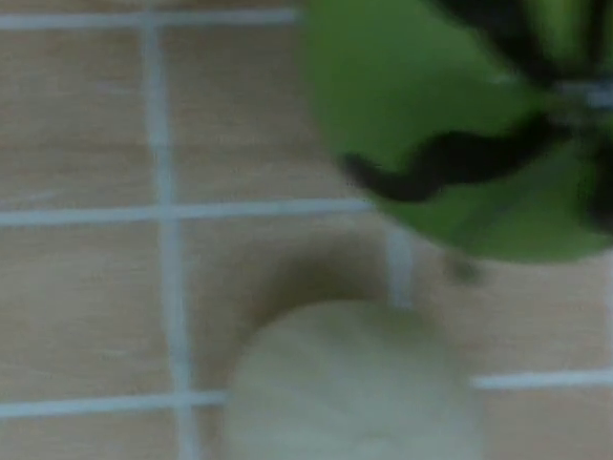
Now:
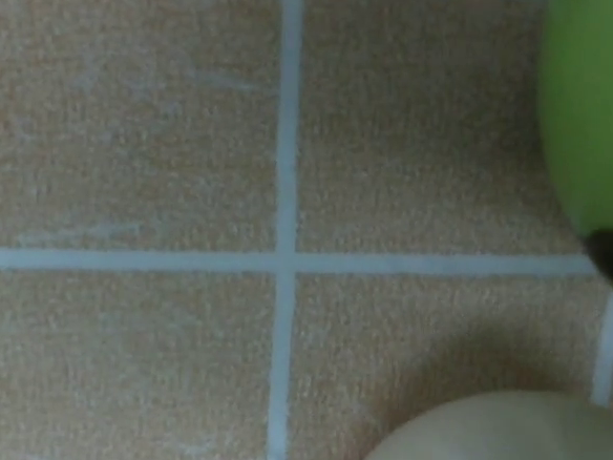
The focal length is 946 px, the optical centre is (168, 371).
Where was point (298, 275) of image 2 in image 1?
[176, 221]
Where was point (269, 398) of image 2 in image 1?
[165, 309]
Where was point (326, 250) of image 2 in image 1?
[196, 200]
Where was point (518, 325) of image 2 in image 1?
[334, 245]
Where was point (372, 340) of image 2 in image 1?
[234, 263]
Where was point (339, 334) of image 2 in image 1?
[211, 260]
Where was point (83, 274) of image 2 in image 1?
[25, 229]
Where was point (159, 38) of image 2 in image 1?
[66, 59]
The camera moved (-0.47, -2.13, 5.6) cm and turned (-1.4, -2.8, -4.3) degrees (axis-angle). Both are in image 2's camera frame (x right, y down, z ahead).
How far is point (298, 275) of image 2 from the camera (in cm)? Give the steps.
Match in image 1: (176, 221)
Lens distortion: small
Without the rotation = (176, 221) rotated by (1.4, 2.8, 4.3) degrees = (235, 200)
Shift in y = 200 - 275 = -75 px
Pixels from centre = 200 - 371 = -171 px
Depth = (focal length * move down - pixels from centre * move ahead) / shift = (946 * (-2.13) - (-171) * 5.6) / (-75) = (-2014.98 - (-957.6)) / (-75) = -1057.38 / (-75) = 14.1 cm
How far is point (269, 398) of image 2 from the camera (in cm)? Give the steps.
Match in image 1: (165, 309)
Lens distortion: small
Without the rotation = (165, 309) rotated by (1.4, 2.8, 4.3) degrees = (217, 287)
Shift in y = 287 - 398 = -111 px
Pixels from centre = 287 - 371 = -84 px
Depth = (focal length * move down - pixels from centre * move ahead) / shift = (946 * (-2.13) - (-84) * 5.6) / (-111) = (-2014.98 - (-470.4)) / (-111) = -1544.58 / (-111) = 13.9 cm
